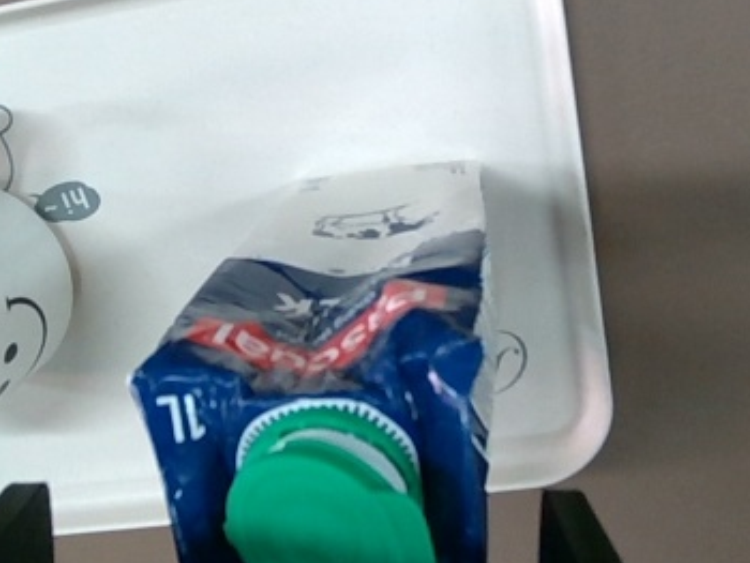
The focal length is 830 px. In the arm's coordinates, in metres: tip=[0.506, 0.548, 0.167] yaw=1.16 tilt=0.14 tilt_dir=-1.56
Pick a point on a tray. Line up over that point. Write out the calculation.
Tray: pixel (151, 103)
Spot straight below the gripper: (304, 510)
Error right in the picture ~ -0.090 m
Error up in the picture ~ 0.072 m
Picture right, in the arm's axes = (cos(yaw), sin(yaw)) = (cos(1.16), sin(1.16)) = (0.399, 0.917)
Picture up, in the arm's axes = (-sin(yaw), cos(yaw)) = (-0.917, 0.399)
Move = error right * picture right + error up * picture up = -0.090 * (0.399, 0.917) + 0.072 * (-0.917, 0.399) = (-0.102, -0.054) m
Goal = tip + move = (0.506, 0.548) + (-0.102, -0.054) = (0.404, 0.494) m
Distance to move = sqrt((-0.102)**2 + (-0.054)**2) = 0.115 m
Lined up to begin with (within 0.02 m)? 0.115 >= 0.02, so no
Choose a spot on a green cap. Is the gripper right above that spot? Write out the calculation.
Green cap: pixel (326, 525)
Spot straight below the gripper: (304, 510)
Error right in the picture ~ 0.010 m
Error up in the picture ~ 0.015 m
Picture right, in the arm's axes = (cos(yaw), sin(yaw)) = (cos(1.16), sin(1.16)) = (0.399, 0.917)
Picture up, in the arm's axes = (-sin(yaw), cos(yaw)) = (-0.917, 0.399)
Move = error right * picture right + error up * picture up = 0.010 * (0.399, 0.917) + 0.015 * (-0.917, 0.399) = (-0.010, 0.015) m
Goal = tip + move = (0.506, 0.548) + (-0.010, 0.015) = (0.496, 0.563) m
Distance to move = sqrt((-0.010)**2 + 0.015**2) = 0.018 m
Lined up (within 0.02 m)? 0.018 < 0.02, so yes
